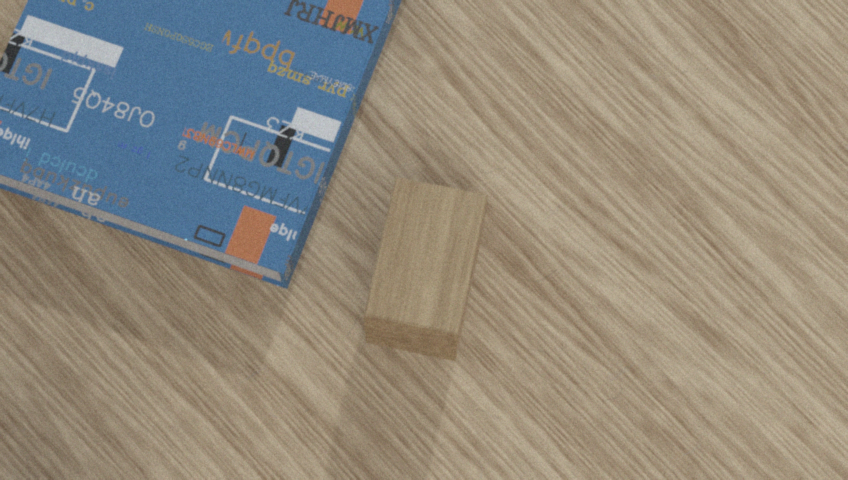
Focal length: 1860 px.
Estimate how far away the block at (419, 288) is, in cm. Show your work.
Physical size ≈ 7.2 cm
Edges: (406, 350), (441, 186)
Size in the image = √((441 - 406)² + (350 - 186)²) = 168 px
Distance from the camera = focal length × physical size / size in the image = 1860 × 7.2 / 168 = 79.7 cm
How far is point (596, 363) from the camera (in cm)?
78.5
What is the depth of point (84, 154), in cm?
78.6
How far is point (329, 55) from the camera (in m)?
0.800
